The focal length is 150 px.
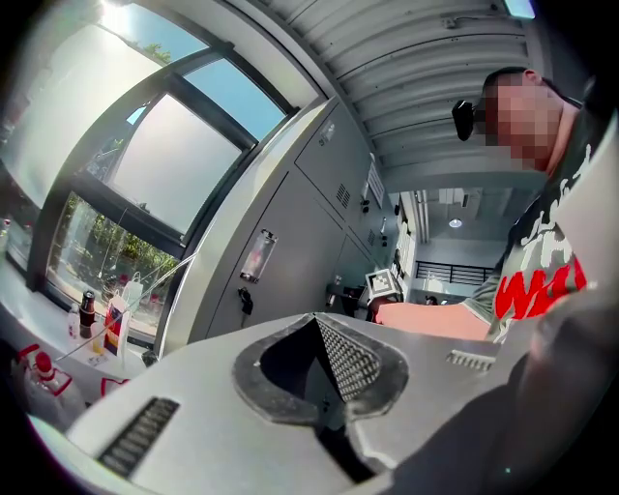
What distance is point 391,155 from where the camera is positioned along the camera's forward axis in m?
1.535

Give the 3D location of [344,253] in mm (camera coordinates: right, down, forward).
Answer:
(116, 30, 504)

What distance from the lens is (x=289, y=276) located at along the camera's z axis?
1.109 ft

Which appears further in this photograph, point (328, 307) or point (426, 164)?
point (426, 164)

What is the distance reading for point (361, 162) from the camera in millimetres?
570

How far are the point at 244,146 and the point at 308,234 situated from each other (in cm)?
98.8

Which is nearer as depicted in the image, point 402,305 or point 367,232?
point 402,305

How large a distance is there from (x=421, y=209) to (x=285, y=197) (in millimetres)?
6155

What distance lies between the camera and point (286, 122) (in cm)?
102.6

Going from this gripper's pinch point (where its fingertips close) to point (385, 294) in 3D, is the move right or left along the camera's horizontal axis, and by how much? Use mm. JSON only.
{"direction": "right", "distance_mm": 175}

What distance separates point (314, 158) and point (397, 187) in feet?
5.756

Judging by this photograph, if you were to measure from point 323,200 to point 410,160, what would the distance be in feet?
6.057

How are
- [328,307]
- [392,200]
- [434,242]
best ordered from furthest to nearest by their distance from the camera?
[434,242] → [392,200] → [328,307]

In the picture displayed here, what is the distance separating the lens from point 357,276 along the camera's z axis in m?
0.587

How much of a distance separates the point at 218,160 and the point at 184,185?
280mm

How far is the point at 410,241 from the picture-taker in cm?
575.1

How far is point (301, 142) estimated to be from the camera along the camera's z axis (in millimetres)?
335

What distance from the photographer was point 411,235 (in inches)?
227.30

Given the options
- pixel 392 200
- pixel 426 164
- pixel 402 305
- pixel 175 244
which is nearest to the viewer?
pixel 402 305

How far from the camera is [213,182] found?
2.632 ft

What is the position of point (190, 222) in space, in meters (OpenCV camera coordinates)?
(-0.731, -0.136, 0.725)

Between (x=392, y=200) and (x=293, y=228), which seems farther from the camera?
(x=392, y=200)

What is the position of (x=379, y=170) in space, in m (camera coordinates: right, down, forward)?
(0.871, -0.961, 1.657)

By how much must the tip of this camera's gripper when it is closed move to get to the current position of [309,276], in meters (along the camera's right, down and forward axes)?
(-0.013, 0.030, 0.278)

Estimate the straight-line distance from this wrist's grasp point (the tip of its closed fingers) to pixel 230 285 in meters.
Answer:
0.205

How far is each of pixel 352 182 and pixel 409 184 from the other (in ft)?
5.026

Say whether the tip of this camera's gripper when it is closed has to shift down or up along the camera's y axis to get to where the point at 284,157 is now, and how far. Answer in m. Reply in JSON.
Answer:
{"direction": "up", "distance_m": 0.259}
